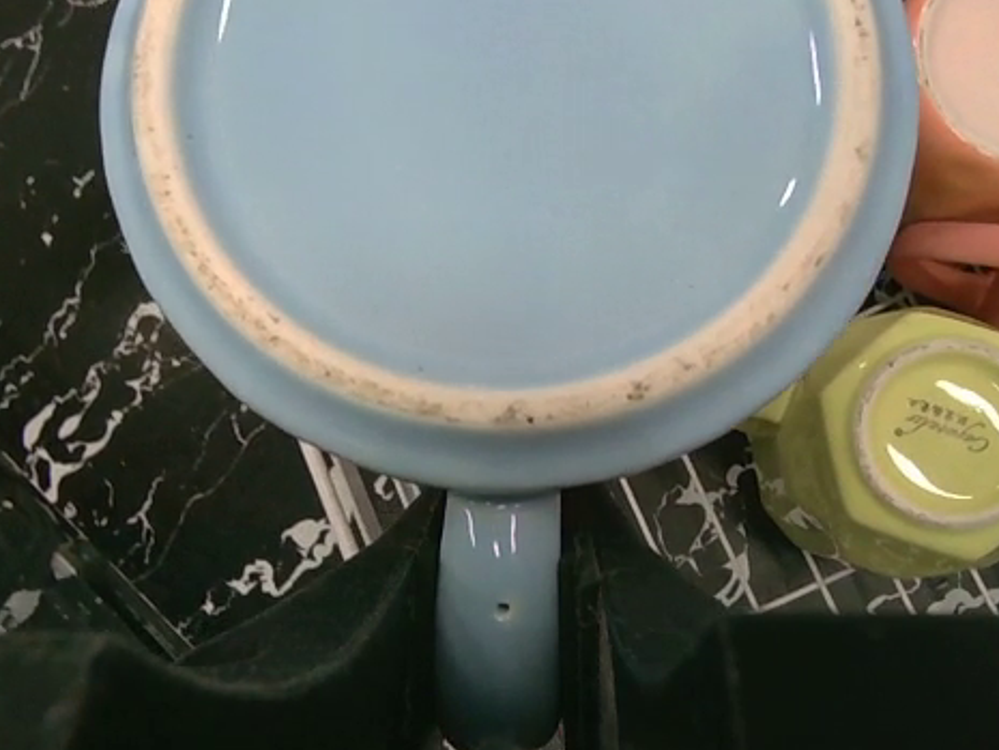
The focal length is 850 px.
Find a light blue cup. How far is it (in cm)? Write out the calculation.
Pixel: (508, 175)
Edge pixels: (168, 316), (849, 316)
Apparent span = 849 - 168 = 681 px
True span ~ 8.1 cm
Distance = focal length * true span / apparent span = 850 * 8.1 / 681 = 10.1 cm
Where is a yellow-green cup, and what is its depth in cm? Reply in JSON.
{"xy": [914, 456], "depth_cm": 21.1}
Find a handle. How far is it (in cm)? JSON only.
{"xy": [499, 553], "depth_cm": 10.4}
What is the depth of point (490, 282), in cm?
9.9
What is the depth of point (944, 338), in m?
0.213
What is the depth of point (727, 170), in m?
0.101
